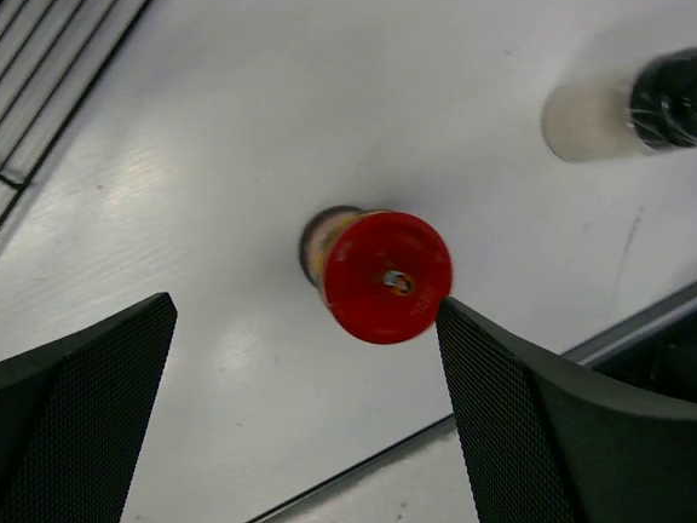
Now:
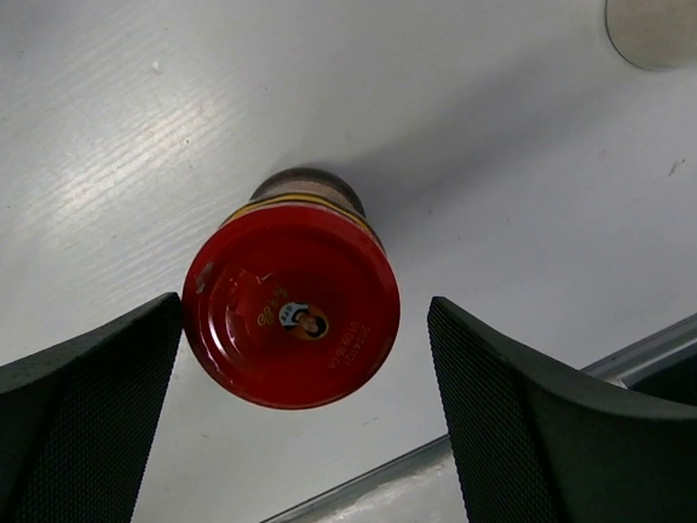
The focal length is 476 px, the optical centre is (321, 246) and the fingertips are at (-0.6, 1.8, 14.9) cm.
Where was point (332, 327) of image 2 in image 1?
[415, 287]
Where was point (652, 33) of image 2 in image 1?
[572, 138]
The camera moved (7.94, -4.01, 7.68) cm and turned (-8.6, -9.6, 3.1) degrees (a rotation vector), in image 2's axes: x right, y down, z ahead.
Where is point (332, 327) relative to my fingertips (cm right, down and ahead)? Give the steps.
Match in image 1: (415, 287)
Lens distortion: small
With the camera's turn undone = (415, 287) rotated by (8.6, 9.6, -3.1) degrees = (502, 208)
Parallax in x = 502 - 332 = 170 px
Pixels from centre = 502 - 321 = 181 px
Depth = (focal length · move right - pixels from centre · move ahead) / parallax = (476 · 7.94 - 181 · 7.68) / 170 = (3779.44 - 1390.08) / 170 = 2389.36 / 170 = 14.1 cm
Right of the camera = (x - centre x) · depth / focal length = (332 - 321) · 14.1 / 476 = 0.3 cm
Down from the camera = (y - centre y) · depth / focal length = (327 - 246) · 14.1 / 476 = 2.4 cm
Offset = (right, down, depth) - fingertips = (0.3, 2.4, 14.1) - (-0.6, 1.8, 14.9) = (0.9, 0.6, -0.8) cm
Between the fingers? yes
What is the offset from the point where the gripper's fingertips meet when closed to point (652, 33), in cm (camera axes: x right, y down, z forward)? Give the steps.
Match in image 1: (572, 138)
Lens distortion: small
With the camera's turn undone = (572, 138) rotated by (8.6, 9.6, -3.1) degrees = (693, 23)
Parallax in x = 693 - 652 = 41 px
Pixels from centre = 693 - 321 = 372 px
Depth = (focal length · move right - pixels from centre · move ahead) / parallax = (476 · 7.94 - 372 · 7.68) / 41 = (3779.44 - 2856.96) / 41 = 922.48 / 41 = 22.5 cm
Right of the camera ≈ 16.0 cm
Down from the camera ≈ -10.2 cm
Offset = (right, down, depth) - fingertips = (16.0, -10.2, 22.5) - (-0.6, 1.8, 14.9) = (16.6, -12.0, 7.6) cm
Between the fingers? no
